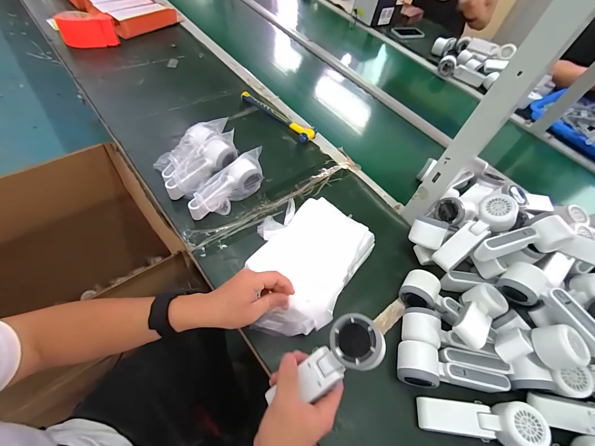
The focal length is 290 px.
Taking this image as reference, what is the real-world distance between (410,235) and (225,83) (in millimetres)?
687

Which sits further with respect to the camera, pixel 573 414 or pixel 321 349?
pixel 573 414

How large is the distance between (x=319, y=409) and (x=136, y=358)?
49.0cm

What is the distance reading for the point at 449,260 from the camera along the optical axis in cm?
52.2

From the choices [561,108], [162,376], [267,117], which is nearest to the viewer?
[162,376]

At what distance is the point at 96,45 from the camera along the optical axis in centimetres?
84.5

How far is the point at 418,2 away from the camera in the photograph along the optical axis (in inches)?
57.56

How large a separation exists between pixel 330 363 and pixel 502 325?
331 millimetres

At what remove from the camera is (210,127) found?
0.63 meters

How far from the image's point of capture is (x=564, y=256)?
529 mm

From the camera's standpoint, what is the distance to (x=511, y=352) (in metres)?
0.38

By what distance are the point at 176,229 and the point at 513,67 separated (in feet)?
1.91

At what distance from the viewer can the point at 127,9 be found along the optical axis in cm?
90.4

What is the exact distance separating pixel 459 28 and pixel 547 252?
4.833ft

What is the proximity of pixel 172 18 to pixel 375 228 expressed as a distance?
3.228 ft

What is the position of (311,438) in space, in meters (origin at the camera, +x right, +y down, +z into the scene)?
(0.015, 0.232, 0.309)

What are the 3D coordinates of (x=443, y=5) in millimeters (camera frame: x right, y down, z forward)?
(703, -1049, 1385)

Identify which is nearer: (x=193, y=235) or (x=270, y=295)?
(x=270, y=295)

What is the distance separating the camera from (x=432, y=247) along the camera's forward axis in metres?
0.53

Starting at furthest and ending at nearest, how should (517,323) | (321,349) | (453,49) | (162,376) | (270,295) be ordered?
(453,49), (162,376), (517,323), (270,295), (321,349)

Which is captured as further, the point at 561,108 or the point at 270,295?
the point at 561,108

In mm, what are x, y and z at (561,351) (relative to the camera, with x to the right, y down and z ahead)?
(382, 186, 414)

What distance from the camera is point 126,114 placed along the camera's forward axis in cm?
72.3
